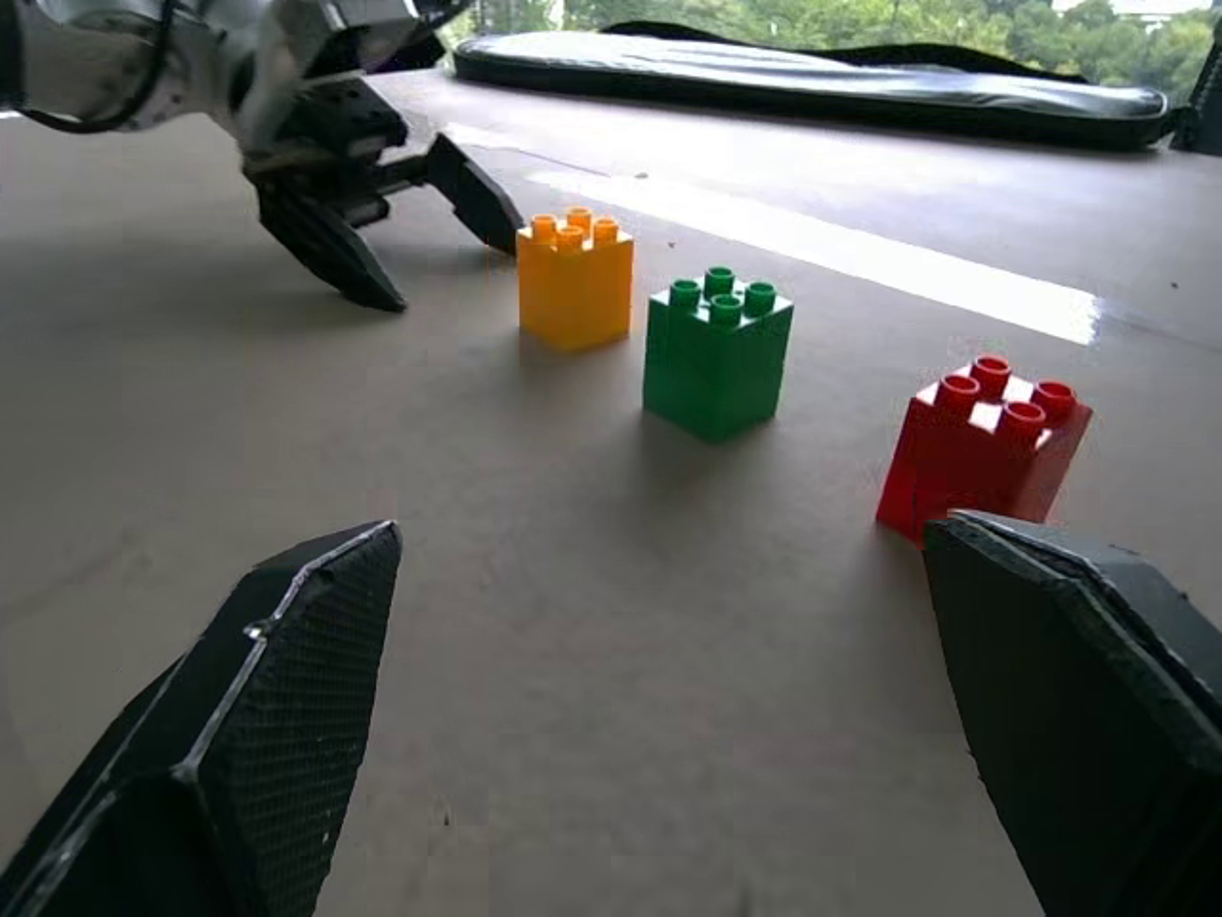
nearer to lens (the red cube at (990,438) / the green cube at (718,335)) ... the red cube
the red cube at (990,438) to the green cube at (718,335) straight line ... 3.0 inches
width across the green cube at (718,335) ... 1.6 inches
